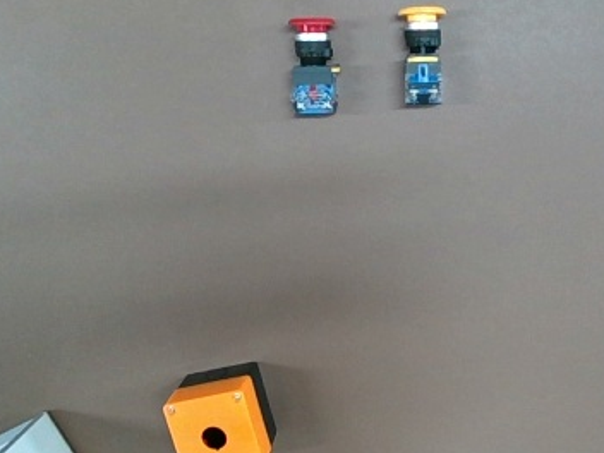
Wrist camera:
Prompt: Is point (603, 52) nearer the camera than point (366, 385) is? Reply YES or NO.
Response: YES.

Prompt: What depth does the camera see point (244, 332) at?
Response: 63.1 cm.

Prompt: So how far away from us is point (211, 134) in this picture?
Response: 59.7 cm.

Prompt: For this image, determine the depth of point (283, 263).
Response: 61.1 cm.

